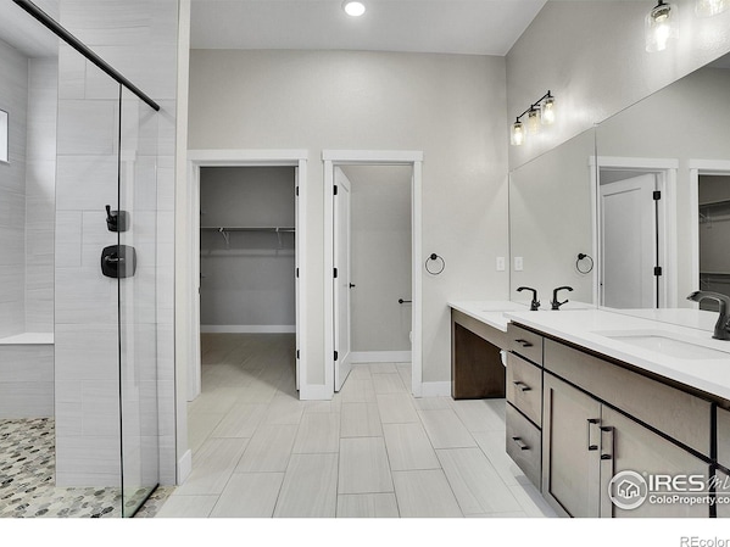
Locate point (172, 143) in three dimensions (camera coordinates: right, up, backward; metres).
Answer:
(-0.95, 0.64, -1.86)

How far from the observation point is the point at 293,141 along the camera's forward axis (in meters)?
3.12

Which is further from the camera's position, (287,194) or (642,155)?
(287,194)

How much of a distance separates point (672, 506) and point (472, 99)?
10.1 ft

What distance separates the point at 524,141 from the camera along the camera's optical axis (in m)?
2.96

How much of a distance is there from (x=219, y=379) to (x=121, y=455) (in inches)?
80.5

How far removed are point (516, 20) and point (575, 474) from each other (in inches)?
119

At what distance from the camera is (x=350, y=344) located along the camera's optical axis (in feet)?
13.2

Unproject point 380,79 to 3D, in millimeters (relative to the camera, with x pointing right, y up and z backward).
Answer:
(135, 1638, -3173)

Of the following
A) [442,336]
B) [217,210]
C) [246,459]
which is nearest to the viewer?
[246,459]

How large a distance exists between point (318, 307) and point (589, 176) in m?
2.14

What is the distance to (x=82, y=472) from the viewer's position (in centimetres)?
143

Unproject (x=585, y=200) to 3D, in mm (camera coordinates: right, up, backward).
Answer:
(1345, 446, -2278)

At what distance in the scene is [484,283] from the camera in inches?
127

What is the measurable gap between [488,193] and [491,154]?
34 centimetres

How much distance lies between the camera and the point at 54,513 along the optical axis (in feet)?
4.07

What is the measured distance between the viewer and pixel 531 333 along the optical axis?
1.73m

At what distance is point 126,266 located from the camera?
166 centimetres

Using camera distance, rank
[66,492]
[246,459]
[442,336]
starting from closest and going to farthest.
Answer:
[66,492], [246,459], [442,336]

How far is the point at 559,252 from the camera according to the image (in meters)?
2.54

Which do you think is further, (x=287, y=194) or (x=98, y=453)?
(x=287, y=194)

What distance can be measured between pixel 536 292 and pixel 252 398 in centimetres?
239

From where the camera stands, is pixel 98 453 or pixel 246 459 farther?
pixel 246 459
